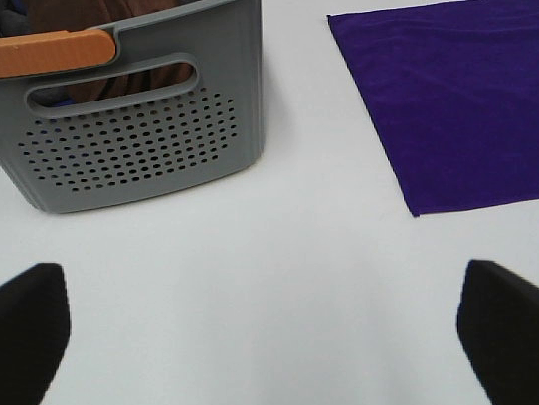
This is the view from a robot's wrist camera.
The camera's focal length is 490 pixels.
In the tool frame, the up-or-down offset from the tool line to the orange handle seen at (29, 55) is twenty-nine millimetres up.
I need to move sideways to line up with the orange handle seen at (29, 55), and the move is one hundred forty-two millimetres to the left.
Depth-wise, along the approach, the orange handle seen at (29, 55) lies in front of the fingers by two hundred eleven millimetres.
